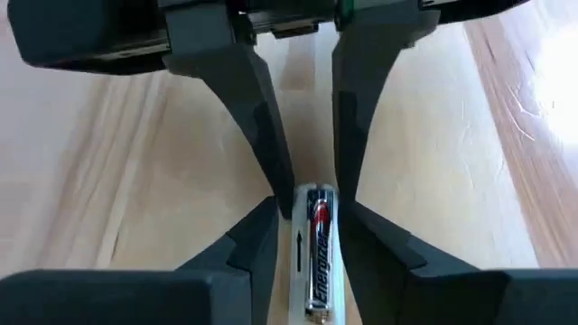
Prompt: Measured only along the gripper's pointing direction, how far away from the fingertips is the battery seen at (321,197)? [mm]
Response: Around 13 mm.

